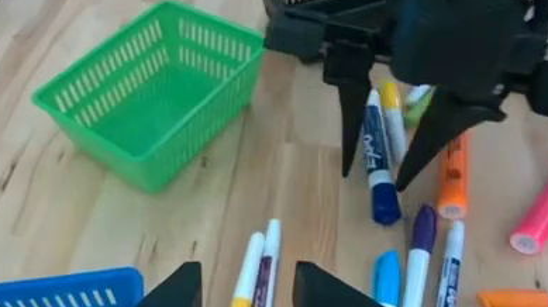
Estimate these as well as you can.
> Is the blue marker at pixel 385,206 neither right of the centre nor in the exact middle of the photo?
no
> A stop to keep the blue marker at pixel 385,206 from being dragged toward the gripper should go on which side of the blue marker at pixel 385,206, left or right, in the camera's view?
left
